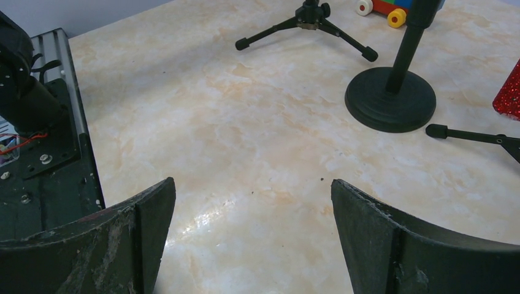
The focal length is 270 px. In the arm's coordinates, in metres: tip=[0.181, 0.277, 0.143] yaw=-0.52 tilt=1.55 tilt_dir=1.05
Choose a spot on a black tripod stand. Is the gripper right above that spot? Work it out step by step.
Black tripod stand: at (309, 19)
Where the gripper would land: (268, 257)
Error right in the picture ≈ 0.073 m
Error up in the picture ≈ 0.327 m
Picture right, in the arm's axes = (cos(yaw), sin(yaw)) = (cos(-0.52), sin(-0.52)) = (0.868, -0.497)
Picture up, in the arm's axes = (-sin(yaw), cos(yaw)) = (0.497, 0.868)
Move = error right × picture right + error up × picture up = 0.073 × (0.868, -0.497) + 0.327 × (0.497, 0.868) = (0.226, 0.248) m
Goal = tip + move = (0.181, 0.277) + (0.226, 0.248) = (0.407, 0.525) m
Distance to move = √(0.226² + 0.248²) = 0.336 m
Lined up (within 0.02 m)? 0.336 ≥ 0.02, so no
